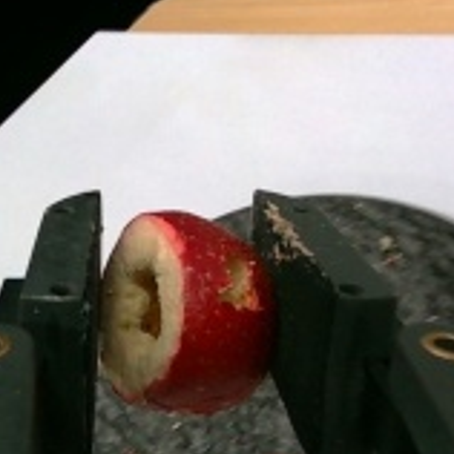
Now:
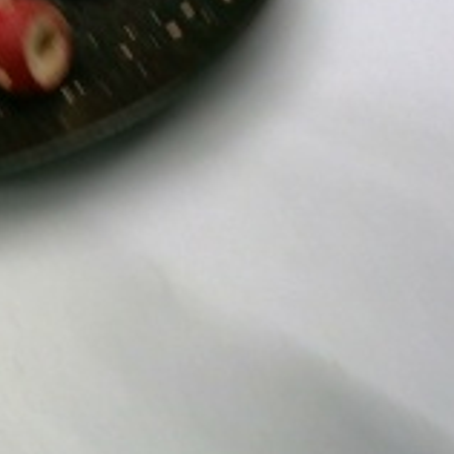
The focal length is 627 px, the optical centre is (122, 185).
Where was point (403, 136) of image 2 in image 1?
out of view
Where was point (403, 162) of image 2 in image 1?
out of view
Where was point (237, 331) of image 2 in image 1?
out of view
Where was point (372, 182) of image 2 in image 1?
out of view
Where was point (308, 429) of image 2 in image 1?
out of view
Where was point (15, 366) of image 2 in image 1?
out of view
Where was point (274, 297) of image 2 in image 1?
out of view
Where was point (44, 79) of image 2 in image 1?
out of view
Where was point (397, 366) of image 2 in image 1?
out of view
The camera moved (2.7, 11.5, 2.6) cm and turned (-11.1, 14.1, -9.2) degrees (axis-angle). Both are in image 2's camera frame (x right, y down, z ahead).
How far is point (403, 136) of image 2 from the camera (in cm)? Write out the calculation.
Same point in image 1: out of view, so can't triangulate
Depth ≈ 17.3 cm
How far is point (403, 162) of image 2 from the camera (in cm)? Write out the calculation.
Same point in image 1: out of view, so can't triangulate
Depth ≈ 16.8 cm
